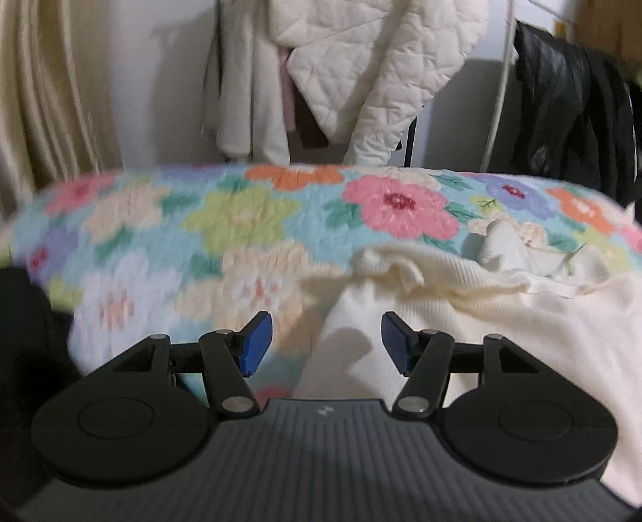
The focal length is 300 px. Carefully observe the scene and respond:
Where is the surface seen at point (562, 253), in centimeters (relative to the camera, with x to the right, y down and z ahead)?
(34.3, -0.8, 33.5)

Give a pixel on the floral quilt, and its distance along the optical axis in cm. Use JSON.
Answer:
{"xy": [240, 224], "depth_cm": 35.9}

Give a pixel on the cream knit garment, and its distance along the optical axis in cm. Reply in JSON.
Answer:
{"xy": [474, 321], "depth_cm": 21.6}

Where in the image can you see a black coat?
[569,117]

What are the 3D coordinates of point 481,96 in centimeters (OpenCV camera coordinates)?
(55.4, -57.3, 84.7)

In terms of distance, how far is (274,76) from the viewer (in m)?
0.596

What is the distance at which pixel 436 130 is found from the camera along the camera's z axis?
0.973 meters

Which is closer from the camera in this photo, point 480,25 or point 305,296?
point 305,296

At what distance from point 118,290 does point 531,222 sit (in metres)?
0.569

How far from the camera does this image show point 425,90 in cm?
54.4

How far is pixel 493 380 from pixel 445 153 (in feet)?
3.663

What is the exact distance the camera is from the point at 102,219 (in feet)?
1.199

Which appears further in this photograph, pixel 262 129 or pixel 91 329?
pixel 262 129

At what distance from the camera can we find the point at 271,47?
0.545 meters

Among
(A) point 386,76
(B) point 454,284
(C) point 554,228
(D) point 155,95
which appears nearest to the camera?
(B) point 454,284

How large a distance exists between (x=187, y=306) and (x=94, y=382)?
0.687ft

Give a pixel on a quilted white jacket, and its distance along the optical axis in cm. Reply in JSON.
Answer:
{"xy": [372, 64], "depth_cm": 56.4}

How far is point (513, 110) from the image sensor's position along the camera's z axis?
68.8 cm

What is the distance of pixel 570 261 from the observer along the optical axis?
32.1cm

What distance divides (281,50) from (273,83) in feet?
0.274

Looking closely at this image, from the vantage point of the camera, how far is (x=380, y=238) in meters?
0.343
